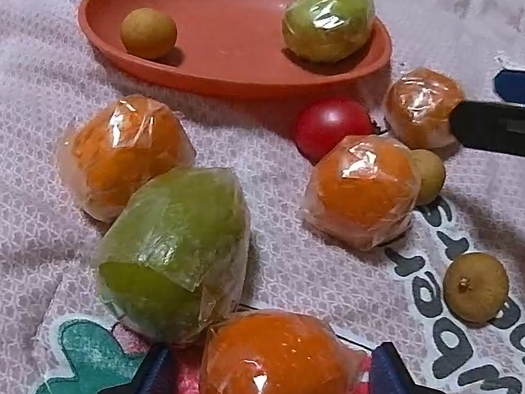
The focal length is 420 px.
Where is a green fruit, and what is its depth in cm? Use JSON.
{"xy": [170, 261], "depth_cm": 9.8}
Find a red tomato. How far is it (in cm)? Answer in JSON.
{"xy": [324, 121], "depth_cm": 15.9}
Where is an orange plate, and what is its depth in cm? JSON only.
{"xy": [227, 6], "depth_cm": 20.9}
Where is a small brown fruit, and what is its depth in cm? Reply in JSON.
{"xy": [477, 282], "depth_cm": 13.7}
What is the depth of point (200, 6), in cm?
20.4
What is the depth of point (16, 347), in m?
0.10
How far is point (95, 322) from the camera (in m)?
0.11
